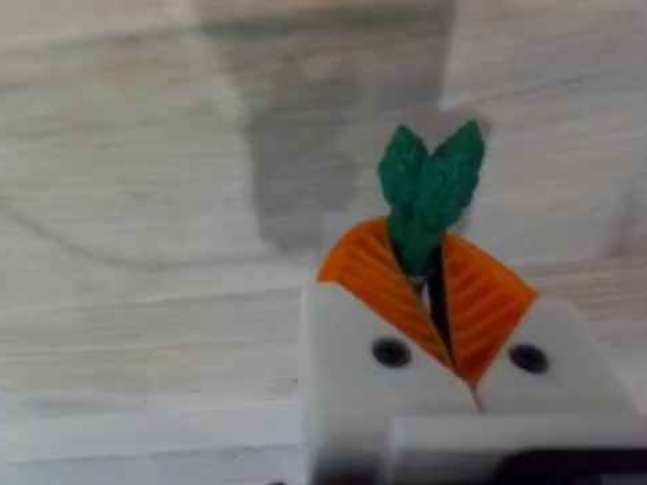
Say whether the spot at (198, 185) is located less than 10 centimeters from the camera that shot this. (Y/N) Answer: N
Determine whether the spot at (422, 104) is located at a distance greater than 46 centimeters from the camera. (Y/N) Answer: N
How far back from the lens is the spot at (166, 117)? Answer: 23.5 centimeters
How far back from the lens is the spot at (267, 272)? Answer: 27.3 centimeters
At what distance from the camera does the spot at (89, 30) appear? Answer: 21.5 centimeters
